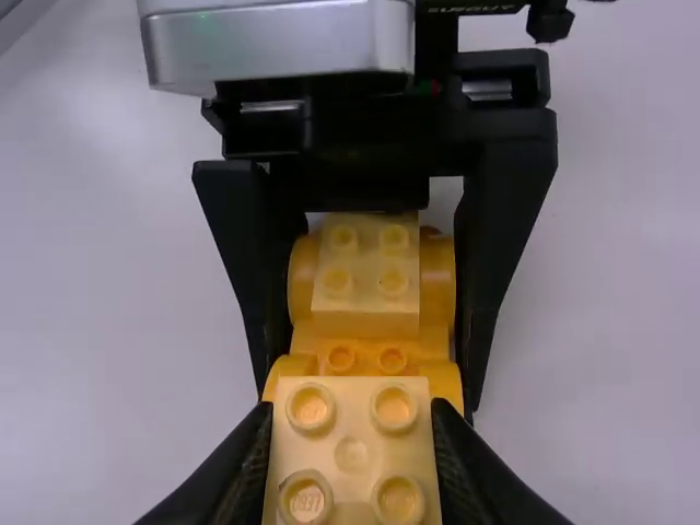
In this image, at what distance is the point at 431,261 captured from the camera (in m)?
0.130

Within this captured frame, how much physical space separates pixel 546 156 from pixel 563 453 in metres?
0.091

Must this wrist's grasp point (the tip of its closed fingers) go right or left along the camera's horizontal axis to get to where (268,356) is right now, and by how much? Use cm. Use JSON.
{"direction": "left", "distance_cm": 2.6}

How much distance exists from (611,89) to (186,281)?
0.246m

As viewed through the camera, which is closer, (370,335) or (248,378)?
(370,335)

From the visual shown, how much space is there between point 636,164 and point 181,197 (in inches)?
8.73

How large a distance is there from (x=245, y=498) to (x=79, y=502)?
104 millimetres

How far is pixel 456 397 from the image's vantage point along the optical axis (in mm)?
108

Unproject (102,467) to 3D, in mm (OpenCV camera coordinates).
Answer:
(-83, 67, 142)

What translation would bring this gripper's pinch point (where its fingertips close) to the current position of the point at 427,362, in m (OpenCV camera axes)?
(0.021, -0.008, 0.026)

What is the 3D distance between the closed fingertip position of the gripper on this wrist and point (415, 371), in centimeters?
3.0

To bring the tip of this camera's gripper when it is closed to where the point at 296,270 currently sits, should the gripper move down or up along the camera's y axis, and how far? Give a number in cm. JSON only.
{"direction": "up", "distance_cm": 3.4}

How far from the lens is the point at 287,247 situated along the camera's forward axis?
0.139 m

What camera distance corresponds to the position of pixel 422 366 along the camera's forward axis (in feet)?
0.387

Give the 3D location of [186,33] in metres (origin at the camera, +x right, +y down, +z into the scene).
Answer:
(-0.024, -0.034, 0.062)

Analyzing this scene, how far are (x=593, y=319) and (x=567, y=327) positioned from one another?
0.011 meters

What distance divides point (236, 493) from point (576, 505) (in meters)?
0.109

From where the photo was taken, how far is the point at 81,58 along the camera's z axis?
1.022 feet

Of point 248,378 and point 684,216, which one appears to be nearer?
point 248,378

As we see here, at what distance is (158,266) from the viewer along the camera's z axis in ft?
0.625

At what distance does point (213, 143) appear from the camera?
23.8 cm

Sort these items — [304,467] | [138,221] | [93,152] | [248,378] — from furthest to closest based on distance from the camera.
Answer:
1. [93,152]
2. [138,221]
3. [248,378]
4. [304,467]

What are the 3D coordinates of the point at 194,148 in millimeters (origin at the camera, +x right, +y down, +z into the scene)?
(-87, -66, 237)

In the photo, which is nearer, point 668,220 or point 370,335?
point 370,335

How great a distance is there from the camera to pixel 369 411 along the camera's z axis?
8.6 centimetres

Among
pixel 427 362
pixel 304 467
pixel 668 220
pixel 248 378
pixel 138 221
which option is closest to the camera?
pixel 304 467

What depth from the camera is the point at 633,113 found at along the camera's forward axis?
0.223 metres
